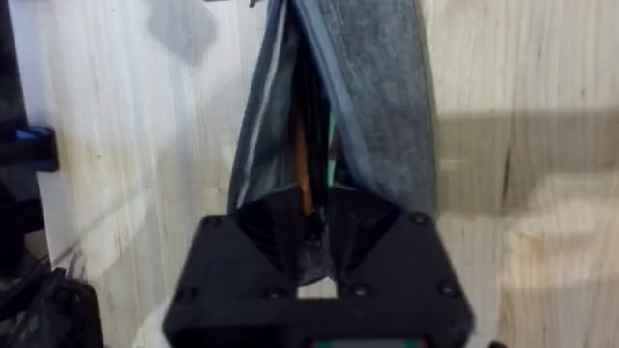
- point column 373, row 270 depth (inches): 4
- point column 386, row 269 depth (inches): 4
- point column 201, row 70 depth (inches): 11
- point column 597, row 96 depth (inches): 7
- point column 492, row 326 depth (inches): 9
